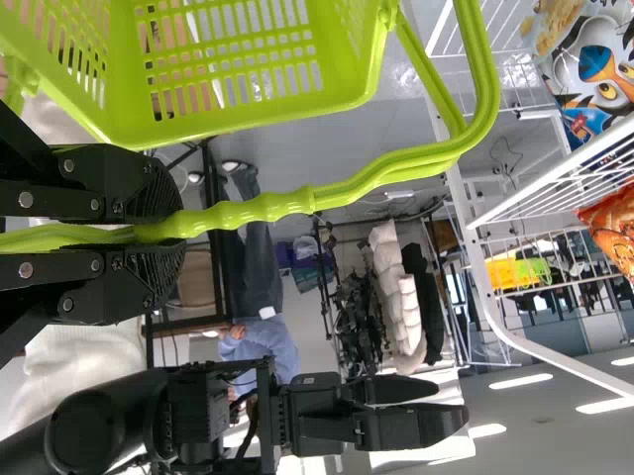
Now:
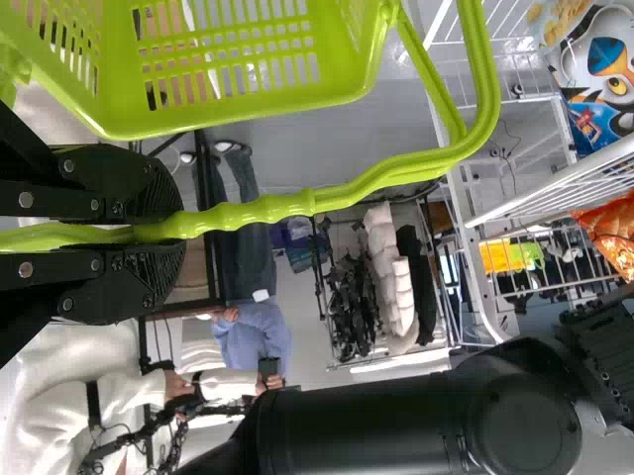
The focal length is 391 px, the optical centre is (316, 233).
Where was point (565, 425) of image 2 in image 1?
moved
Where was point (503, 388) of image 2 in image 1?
moved
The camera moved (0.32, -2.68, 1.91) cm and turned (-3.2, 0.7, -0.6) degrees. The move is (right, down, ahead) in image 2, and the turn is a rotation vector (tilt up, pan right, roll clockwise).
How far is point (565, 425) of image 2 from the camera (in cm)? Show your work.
Match in image 1: it moved, so can't triangulate
Depth by eye ≈ 25.4 cm
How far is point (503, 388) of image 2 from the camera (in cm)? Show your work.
Match in image 1: it moved, so can't triangulate
Depth by eye ≈ 26.0 cm
